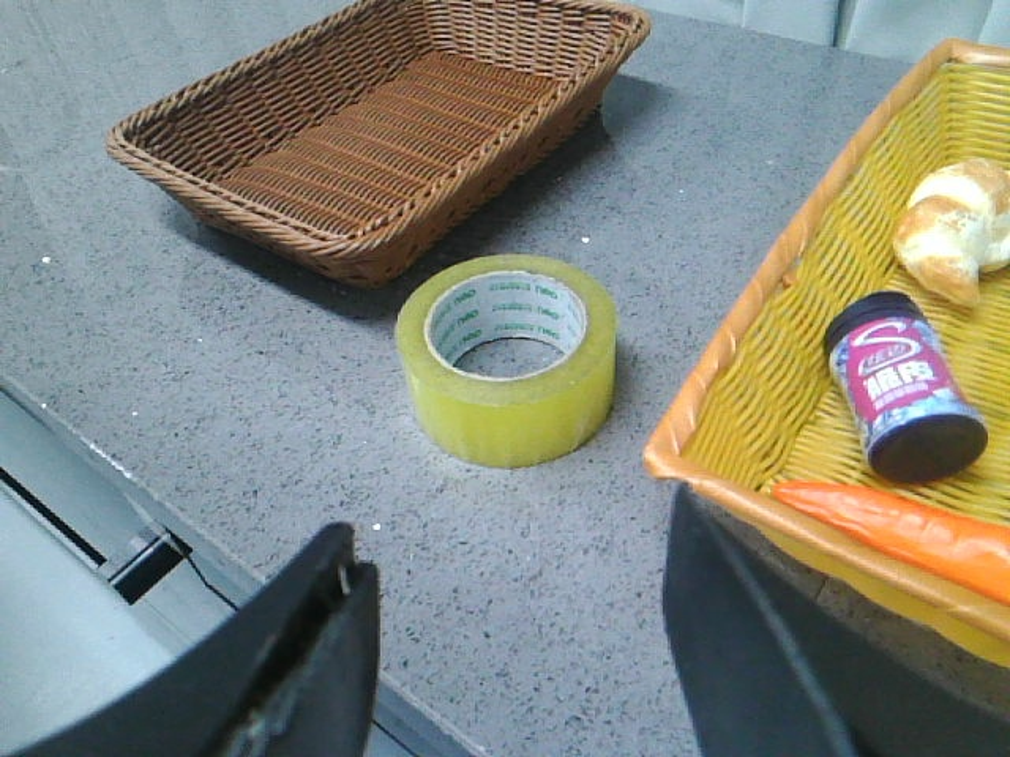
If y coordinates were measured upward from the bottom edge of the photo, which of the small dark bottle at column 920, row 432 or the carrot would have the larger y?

the small dark bottle

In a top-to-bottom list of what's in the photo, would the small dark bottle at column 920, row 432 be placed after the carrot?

no

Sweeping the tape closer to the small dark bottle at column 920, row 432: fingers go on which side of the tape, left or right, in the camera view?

left

